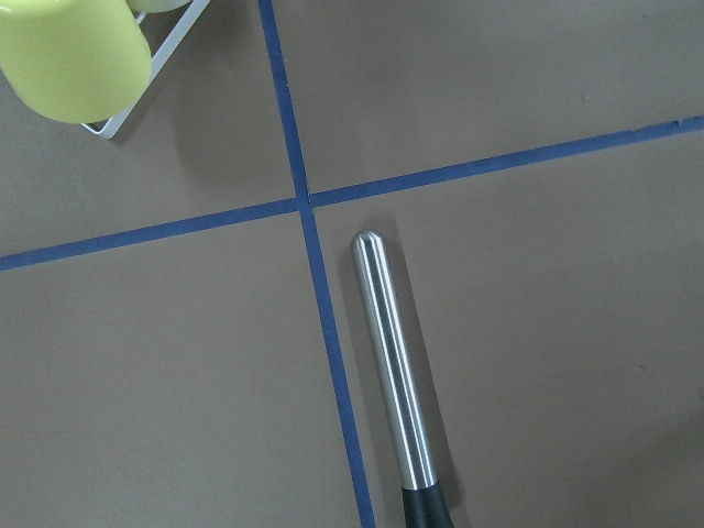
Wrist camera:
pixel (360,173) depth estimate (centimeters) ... 36
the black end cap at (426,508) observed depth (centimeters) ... 34
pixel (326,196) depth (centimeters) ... 36
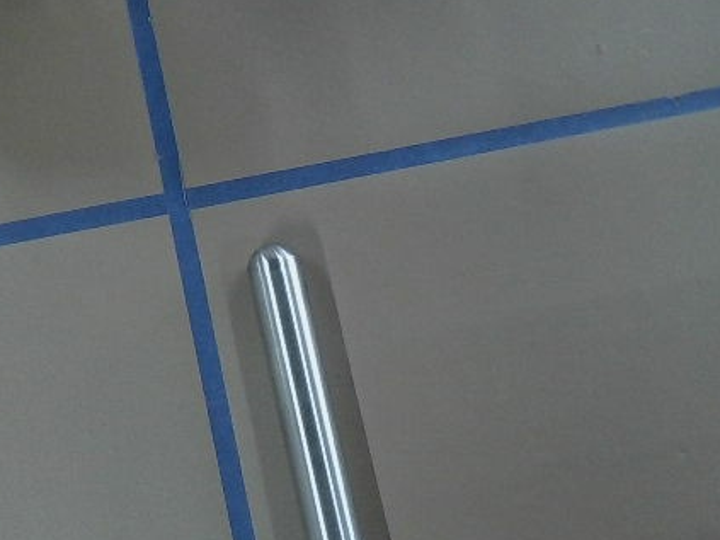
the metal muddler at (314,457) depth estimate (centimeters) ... 34
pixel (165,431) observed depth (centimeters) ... 35
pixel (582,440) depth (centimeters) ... 36
